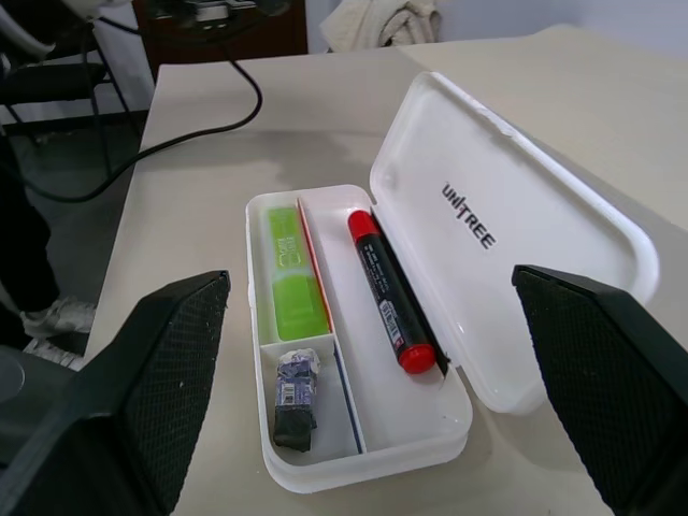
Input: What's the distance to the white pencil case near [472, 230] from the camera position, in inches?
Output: Relative to the camera, the white pencil case near [472, 230] sits at a depth of 8.1 inches.
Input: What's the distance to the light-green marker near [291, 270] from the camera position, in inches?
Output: Relative to the camera, the light-green marker near [291, 270] sits at a depth of 9.4 inches.
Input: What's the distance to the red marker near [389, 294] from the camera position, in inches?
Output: Relative to the camera, the red marker near [389, 294] sits at a depth of 8.8 inches.
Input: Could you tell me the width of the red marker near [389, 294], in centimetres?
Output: The red marker near [389, 294] has a width of 1.6 centimetres.
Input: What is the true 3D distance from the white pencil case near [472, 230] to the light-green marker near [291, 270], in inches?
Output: Measured point to point, the white pencil case near [472, 230] and the light-green marker near [291, 270] are 3.9 inches apart.
